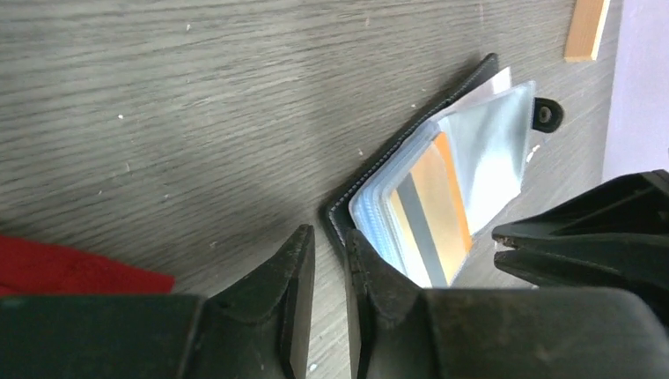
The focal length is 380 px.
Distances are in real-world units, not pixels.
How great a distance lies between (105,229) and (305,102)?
80mm

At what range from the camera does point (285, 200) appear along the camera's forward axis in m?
0.15

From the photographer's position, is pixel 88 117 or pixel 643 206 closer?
pixel 88 117

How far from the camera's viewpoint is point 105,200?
0.10 m

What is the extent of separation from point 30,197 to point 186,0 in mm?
67

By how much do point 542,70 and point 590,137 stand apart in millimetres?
203

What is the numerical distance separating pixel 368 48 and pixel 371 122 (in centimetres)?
3.2

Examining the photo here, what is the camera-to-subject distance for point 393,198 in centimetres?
17.1

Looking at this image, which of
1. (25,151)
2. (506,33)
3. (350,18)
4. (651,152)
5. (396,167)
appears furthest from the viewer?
(651,152)

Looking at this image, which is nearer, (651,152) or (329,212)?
(329,212)

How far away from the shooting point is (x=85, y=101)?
9.6 centimetres

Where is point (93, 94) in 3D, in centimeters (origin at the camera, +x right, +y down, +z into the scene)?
(-6.2, -2.4, 9.7)

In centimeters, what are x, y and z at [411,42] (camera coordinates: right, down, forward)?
(3.8, -7.1, 18.5)

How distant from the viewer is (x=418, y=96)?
196 mm

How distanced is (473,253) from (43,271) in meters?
0.25

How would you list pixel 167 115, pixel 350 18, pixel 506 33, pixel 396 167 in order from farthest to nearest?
pixel 506 33 → pixel 396 167 → pixel 350 18 → pixel 167 115

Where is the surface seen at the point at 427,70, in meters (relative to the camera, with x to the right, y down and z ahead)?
(0.049, -0.062, 0.198)

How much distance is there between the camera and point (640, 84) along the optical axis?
0.49m

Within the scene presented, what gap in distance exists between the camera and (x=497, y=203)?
26.6 centimetres

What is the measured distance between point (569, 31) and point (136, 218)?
1.267ft

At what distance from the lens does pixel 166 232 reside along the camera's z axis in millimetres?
116

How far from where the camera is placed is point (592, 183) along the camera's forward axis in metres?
0.51

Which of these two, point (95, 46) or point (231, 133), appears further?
point (231, 133)
